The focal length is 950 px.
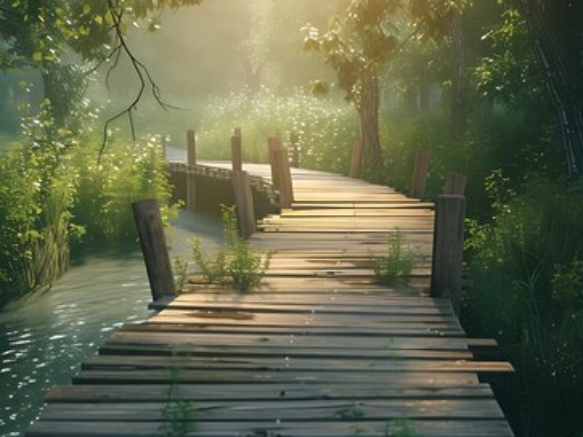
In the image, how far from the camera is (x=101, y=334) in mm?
11283

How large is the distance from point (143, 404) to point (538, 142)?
10.2 meters

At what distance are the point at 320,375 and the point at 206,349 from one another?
36.1 inches

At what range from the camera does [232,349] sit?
620cm

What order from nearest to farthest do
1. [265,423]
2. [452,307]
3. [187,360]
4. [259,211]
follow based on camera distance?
[265,423], [187,360], [452,307], [259,211]

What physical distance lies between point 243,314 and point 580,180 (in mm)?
4751

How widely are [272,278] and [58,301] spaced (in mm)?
5262

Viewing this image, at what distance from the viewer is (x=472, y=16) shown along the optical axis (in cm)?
1983

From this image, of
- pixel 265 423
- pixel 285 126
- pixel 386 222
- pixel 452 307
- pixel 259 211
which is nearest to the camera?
pixel 265 423

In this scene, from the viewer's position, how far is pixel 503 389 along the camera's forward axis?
7.30 meters

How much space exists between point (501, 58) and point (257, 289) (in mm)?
7202

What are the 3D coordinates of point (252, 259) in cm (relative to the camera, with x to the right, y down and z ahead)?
(-35, 37, 860)

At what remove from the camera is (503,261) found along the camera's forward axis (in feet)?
29.4

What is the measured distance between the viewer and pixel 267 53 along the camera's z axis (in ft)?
142

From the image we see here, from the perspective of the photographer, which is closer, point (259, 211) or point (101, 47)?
point (101, 47)

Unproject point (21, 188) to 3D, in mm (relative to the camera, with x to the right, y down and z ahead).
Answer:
(-3542, -392, 12554)

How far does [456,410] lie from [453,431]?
0.32 m

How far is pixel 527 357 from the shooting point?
7133 mm

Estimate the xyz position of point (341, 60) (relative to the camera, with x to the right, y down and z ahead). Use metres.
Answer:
(0.61, -1.92, 11.55)

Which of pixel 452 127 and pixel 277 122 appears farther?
pixel 277 122

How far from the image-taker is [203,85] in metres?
64.5

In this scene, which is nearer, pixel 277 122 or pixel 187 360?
pixel 187 360

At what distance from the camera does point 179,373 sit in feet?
18.3
